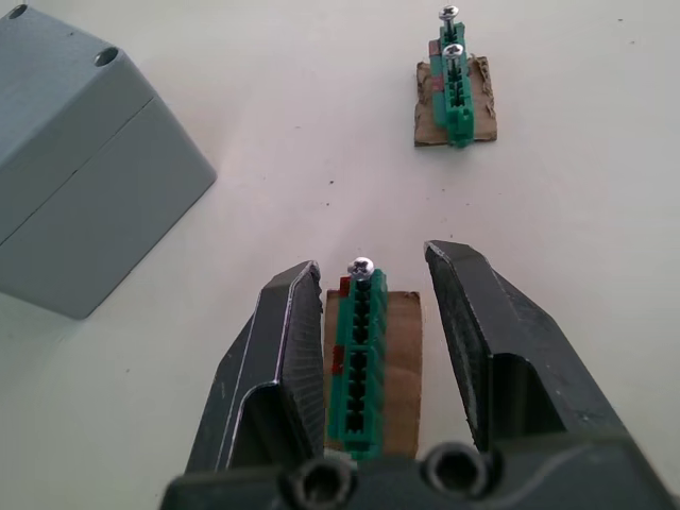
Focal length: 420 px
From the small screw at 362,268 to the small green connector block at 452,90: what is the 3D move in camera-relative left/right, up/down and forward/back? 3.0 centimetres to the right, 5.5 centimetres up, 2.9 centimetres forward.
Does the width of the small green connector block at 452,90 fall short of 3 centimetres? Write 1 for yes and 0 for no. 1
